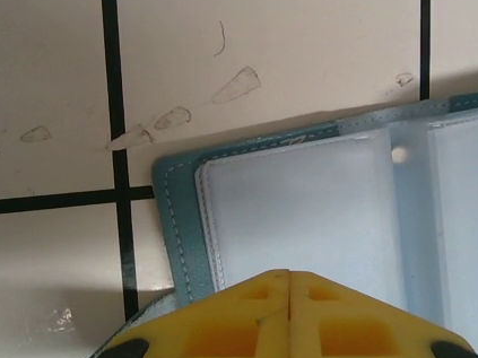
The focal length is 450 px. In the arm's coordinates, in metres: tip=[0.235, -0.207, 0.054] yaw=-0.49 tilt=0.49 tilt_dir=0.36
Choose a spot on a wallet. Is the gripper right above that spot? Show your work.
Wallet: at (459, 209)
Going straight down, the gripper lands at: (238, 229)
Offset right in the picture ≈ 0.074 m
Offset up in the picture ≈ 0.002 m
Picture right, in the arm's axes = (cos(yaw), sin(yaw)) = (cos(-0.49), sin(-0.49)) = (0.882, -0.471)
Picture up, in the arm's axes = (-sin(yaw), cos(yaw)) = (0.471, 0.882)
Move = offset right * picture right + offset up * picture up = 0.074 * (0.882, -0.471) + 0.002 * (0.471, 0.882) = (0.066, -0.033) m
Goal = tip + move = (0.235, -0.207) + (0.066, -0.033) = (0.301, -0.240) m
Distance to move = sqrt(0.066^2 + (-0.033)^2) = 0.074 m
Lined up (within 0.02 m)? 0.074 >= 0.02, so no
